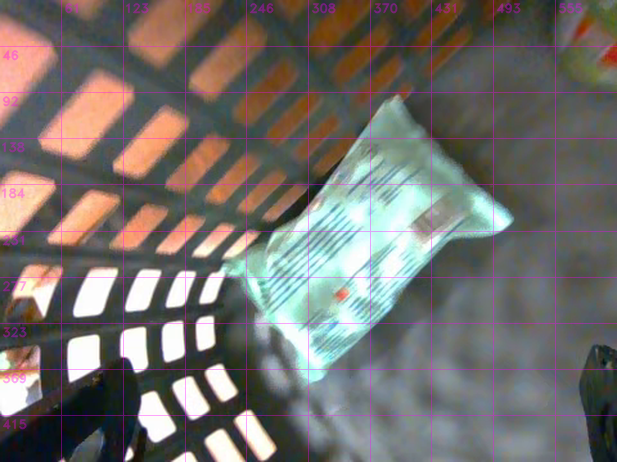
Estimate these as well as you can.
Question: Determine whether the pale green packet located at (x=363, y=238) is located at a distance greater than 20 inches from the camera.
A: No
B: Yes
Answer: A

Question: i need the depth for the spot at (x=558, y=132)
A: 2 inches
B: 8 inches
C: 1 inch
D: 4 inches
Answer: B

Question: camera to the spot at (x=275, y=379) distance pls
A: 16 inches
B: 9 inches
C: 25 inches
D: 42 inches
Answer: B

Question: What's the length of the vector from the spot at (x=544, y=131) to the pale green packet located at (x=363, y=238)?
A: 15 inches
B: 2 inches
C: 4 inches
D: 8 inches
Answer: C

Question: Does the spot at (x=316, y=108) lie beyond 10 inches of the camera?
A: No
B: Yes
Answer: A

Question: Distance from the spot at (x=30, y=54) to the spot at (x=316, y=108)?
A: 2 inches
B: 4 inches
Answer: B

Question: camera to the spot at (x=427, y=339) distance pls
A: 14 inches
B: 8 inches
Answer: B

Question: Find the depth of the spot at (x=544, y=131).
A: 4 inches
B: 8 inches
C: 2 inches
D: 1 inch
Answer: B

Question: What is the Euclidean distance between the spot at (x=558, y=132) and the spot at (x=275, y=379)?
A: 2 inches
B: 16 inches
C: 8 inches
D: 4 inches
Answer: C

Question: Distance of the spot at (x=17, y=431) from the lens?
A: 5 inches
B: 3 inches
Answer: B

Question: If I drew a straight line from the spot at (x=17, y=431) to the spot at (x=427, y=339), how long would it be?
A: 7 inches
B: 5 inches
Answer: A

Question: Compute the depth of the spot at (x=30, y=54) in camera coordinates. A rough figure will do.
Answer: 4 inches

